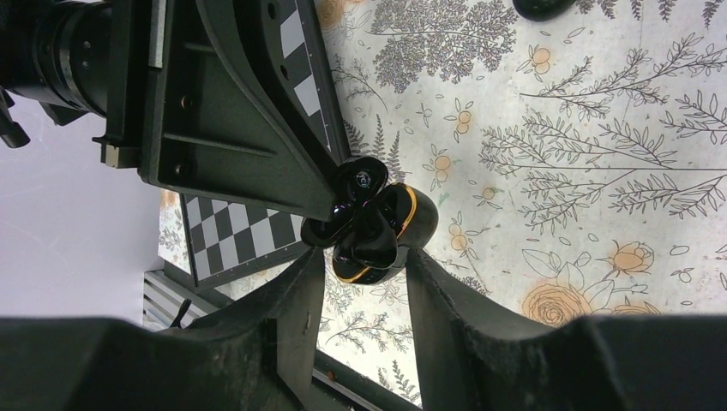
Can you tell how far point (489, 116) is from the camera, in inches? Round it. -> 10 inches.
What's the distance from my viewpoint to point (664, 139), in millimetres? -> 196 millimetres.
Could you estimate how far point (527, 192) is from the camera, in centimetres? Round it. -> 24 centimetres.
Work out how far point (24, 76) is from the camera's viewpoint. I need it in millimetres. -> 188 millimetres.
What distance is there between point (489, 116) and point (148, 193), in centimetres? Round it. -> 61 centimetres.
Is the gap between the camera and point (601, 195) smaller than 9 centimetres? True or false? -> False.
